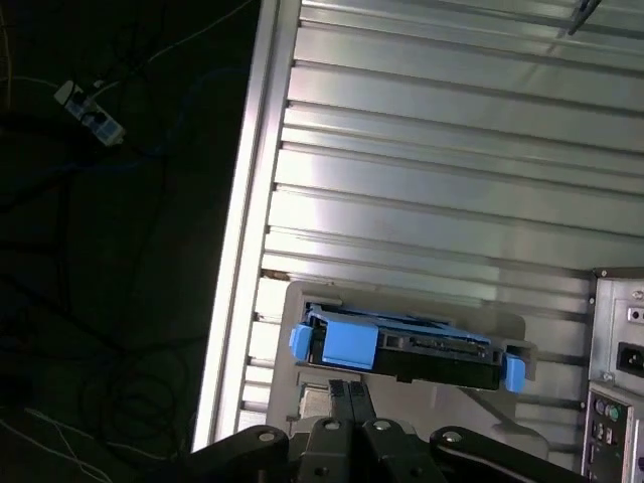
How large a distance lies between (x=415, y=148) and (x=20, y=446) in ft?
4.586

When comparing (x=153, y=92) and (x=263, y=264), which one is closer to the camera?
(x=263, y=264)

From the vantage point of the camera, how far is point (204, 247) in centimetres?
116.9

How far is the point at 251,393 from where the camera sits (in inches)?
13.96

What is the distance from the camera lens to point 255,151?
36.7 centimetres

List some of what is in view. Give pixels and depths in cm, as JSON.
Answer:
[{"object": "pale grey holder", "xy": [301, 301], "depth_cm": 34.6}, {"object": "disk", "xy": [403, 347], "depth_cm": 20.5}]

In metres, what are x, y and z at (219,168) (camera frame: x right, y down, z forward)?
(-0.304, -0.233, 1.181)

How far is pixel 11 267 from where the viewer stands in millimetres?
1143

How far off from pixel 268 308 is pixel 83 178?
107.3cm

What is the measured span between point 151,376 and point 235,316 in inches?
37.46

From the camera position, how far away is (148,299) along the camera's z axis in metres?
1.158

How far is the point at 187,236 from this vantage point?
1.169m

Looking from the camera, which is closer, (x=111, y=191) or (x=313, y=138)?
(x=313, y=138)

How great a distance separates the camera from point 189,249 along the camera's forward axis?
45.98 inches

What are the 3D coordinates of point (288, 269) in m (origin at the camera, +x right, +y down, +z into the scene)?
(-0.031, 0.020, 0.362)

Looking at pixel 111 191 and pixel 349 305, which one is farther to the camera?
pixel 111 191

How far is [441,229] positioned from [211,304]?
36.39 inches

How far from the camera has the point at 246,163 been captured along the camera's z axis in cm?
36.3
